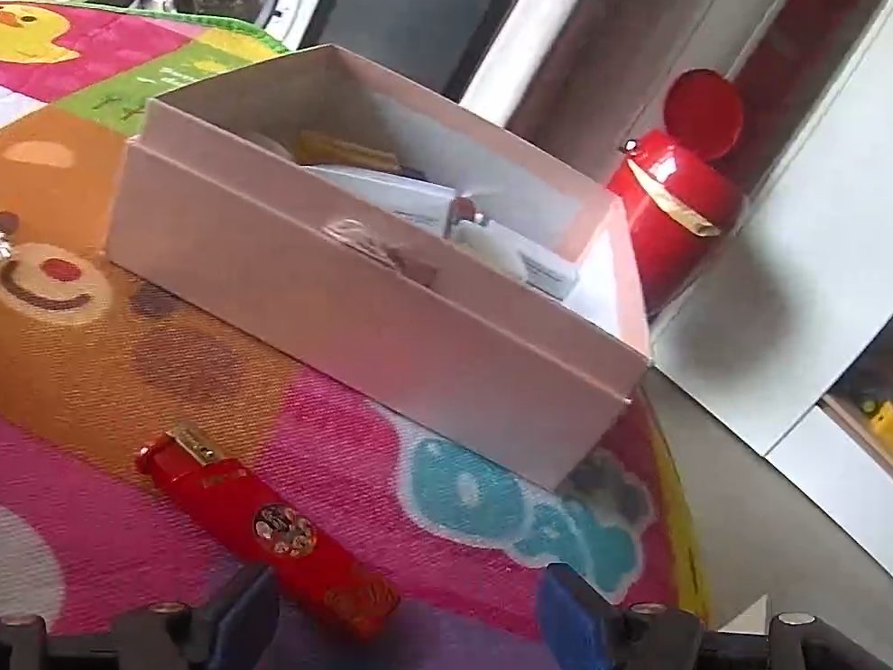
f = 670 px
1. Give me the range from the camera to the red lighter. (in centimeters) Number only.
17.8
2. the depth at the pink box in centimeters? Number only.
21.9
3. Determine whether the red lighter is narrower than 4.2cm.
Yes.
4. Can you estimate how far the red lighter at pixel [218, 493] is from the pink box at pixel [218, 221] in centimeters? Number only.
9.8
